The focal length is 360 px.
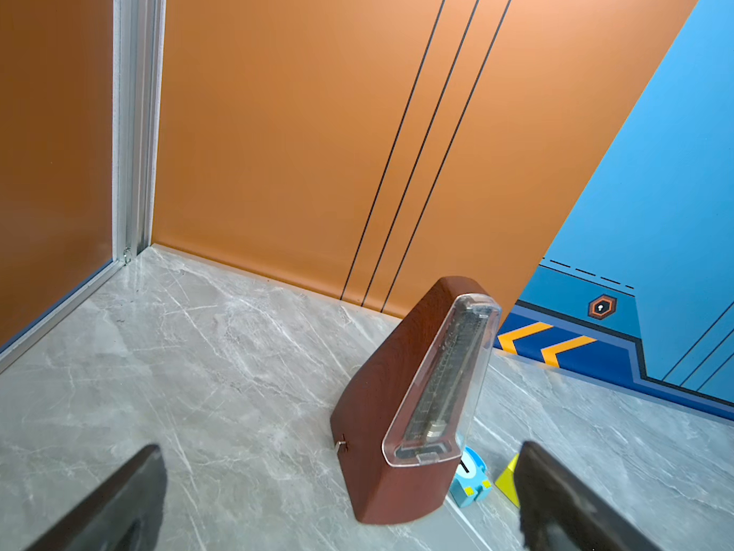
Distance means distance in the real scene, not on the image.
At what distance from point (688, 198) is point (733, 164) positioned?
0.200 ft

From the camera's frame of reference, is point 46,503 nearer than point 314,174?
Yes

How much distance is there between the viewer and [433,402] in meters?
0.288

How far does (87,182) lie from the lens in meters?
0.396

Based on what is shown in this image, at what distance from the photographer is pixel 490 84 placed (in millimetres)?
463

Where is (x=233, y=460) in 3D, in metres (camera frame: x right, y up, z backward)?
(-0.118, -0.151, -0.315)

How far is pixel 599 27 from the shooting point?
1.440 ft

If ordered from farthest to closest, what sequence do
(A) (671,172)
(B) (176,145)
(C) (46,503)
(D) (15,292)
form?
(A) (671,172) → (B) (176,145) → (D) (15,292) → (C) (46,503)

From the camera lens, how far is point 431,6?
42.2 centimetres

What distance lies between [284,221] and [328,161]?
0.366 ft

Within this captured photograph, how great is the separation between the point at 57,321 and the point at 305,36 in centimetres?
41.8

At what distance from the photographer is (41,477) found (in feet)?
0.832

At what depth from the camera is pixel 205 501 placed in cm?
28.2

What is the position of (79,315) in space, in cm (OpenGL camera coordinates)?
(-31.5, -4.0, -37.3)

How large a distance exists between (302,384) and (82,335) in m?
0.234

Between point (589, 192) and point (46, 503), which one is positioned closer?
point (46, 503)

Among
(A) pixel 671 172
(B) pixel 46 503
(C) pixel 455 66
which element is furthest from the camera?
(A) pixel 671 172

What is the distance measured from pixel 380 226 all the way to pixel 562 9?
33.3 cm

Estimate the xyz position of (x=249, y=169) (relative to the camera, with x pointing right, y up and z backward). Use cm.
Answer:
(-17.2, 14.5, -50.4)

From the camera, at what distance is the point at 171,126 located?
1.556 feet

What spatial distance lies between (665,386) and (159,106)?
947 mm

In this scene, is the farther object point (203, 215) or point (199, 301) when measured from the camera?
point (203, 215)

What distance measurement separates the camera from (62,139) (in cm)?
34.2
